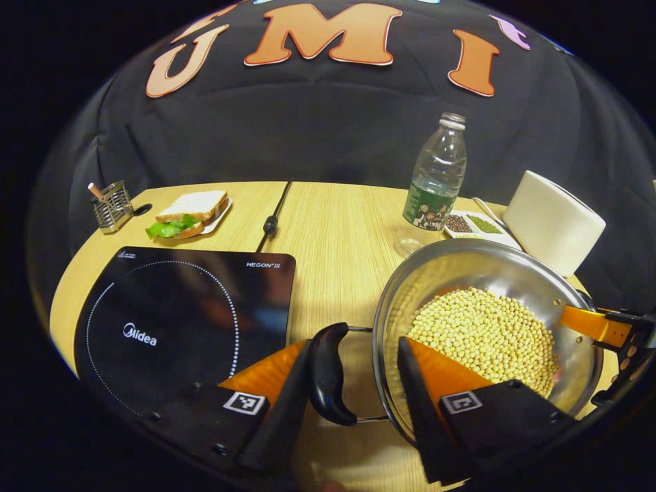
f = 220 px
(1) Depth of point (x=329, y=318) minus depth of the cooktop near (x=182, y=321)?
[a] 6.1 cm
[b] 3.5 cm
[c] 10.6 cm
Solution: a
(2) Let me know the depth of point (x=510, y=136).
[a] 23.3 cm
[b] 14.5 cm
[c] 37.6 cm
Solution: c
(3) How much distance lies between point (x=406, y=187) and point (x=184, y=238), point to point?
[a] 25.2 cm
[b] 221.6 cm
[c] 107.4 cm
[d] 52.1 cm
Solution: d
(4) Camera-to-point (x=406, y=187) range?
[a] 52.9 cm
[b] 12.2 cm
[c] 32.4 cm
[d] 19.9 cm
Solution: a
